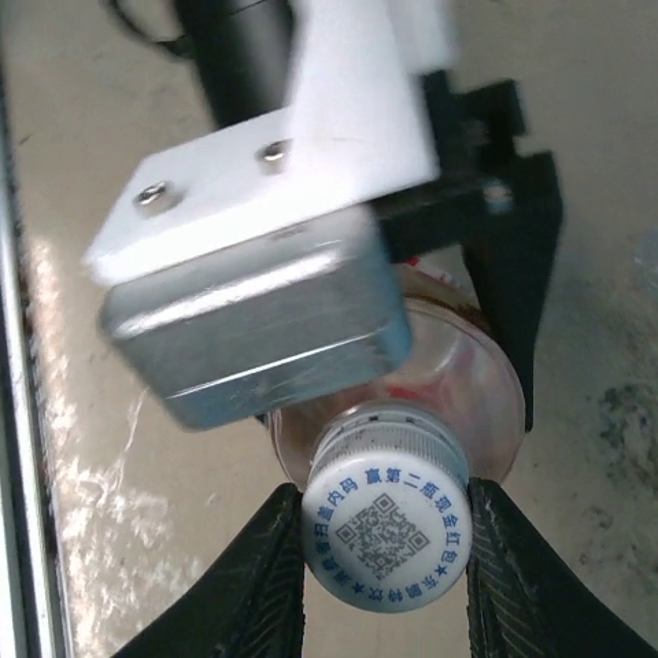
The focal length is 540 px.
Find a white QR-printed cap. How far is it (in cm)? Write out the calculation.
Pixel: (387, 513)
Opposite edges: (386, 403), (386, 612)
Span in the image = 612 - 403 = 209 px
Physical span ~ 3.5 cm
Distance from the camera = focal length * physical span / span in the image = 540 * 3.5 / 209 = 9.0 cm
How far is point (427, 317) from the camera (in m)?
0.128
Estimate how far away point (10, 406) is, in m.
0.329
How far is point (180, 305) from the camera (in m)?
0.071
